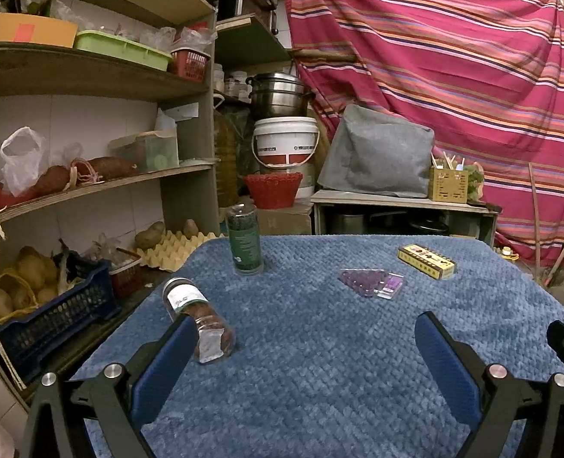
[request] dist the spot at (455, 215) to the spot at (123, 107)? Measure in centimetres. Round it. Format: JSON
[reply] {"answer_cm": 136}
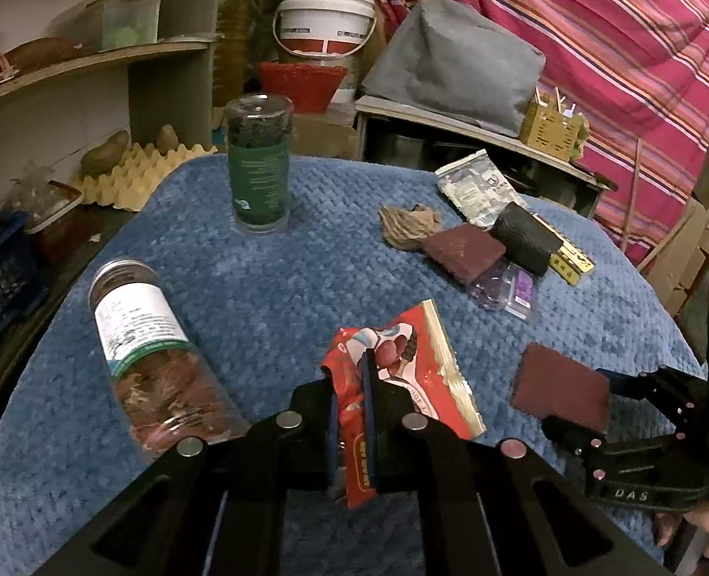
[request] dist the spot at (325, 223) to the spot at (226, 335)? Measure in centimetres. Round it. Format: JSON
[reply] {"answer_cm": 17}
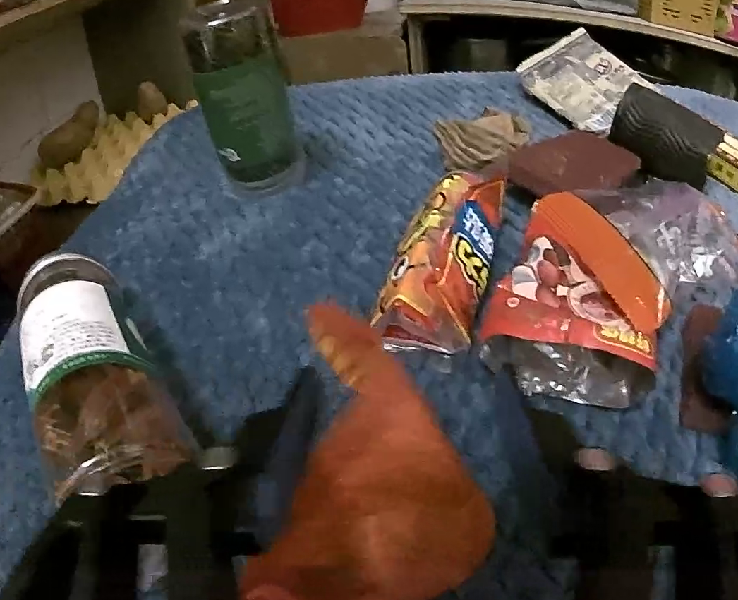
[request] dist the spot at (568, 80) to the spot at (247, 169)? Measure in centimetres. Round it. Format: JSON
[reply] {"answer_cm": 27}
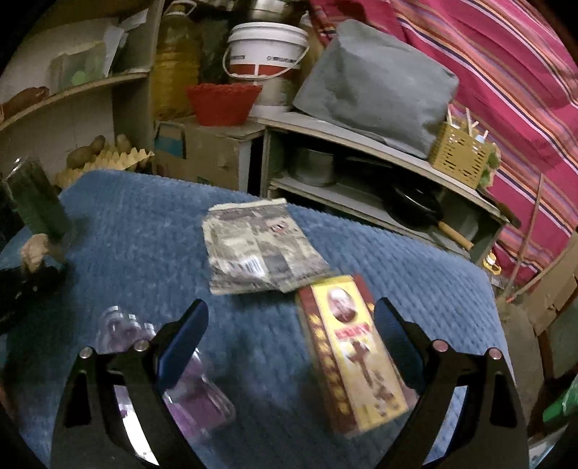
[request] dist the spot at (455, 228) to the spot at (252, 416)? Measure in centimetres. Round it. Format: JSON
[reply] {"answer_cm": 73}
